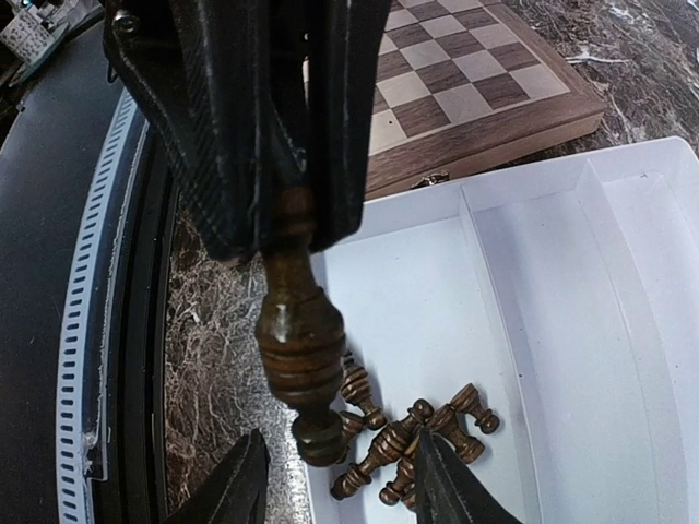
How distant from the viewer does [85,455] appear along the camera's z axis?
214mm

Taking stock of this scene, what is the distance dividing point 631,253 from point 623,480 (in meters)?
0.132

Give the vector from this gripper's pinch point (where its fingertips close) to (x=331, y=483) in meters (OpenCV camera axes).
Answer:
(-0.005, 0.061, 0.076)

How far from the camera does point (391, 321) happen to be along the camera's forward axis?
0.204m

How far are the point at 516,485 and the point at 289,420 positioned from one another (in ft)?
0.423

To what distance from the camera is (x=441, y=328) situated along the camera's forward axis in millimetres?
195

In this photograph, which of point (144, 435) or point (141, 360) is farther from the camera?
point (141, 360)

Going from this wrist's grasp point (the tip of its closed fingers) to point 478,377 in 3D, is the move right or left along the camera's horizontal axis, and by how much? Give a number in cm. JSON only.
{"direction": "right", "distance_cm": 7.3}

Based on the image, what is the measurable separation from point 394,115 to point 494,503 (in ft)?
0.734

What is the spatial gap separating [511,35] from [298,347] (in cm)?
29.9

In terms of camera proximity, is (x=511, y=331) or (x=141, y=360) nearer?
(x=511, y=331)

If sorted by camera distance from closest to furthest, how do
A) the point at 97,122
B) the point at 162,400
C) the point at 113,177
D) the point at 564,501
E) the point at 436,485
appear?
the point at 436,485, the point at 564,501, the point at 162,400, the point at 113,177, the point at 97,122

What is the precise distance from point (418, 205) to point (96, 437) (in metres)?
0.277

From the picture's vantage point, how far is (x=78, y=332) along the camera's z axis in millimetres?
258

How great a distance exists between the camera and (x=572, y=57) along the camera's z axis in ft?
0.810

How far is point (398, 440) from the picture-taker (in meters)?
0.166

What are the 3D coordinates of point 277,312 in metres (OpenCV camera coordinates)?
(-0.010, 0.008, 0.061)

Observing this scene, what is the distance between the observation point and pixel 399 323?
20.3cm

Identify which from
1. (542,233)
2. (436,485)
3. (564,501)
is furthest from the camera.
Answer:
(542,233)

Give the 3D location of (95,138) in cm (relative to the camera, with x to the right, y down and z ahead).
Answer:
(-28.7, -14.7, 36.0)

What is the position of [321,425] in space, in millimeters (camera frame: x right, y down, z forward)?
(-3, 31, 67)

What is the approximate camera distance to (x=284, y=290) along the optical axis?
0.061 m

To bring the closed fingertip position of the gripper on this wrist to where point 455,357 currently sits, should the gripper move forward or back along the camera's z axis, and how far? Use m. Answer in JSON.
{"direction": "forward", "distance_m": 0.094}

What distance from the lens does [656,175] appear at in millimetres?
189

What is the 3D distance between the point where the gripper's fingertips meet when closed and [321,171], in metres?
0.075

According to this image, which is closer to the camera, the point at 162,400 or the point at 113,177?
the point at 162,400

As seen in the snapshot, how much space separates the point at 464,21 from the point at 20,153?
2.094 ft
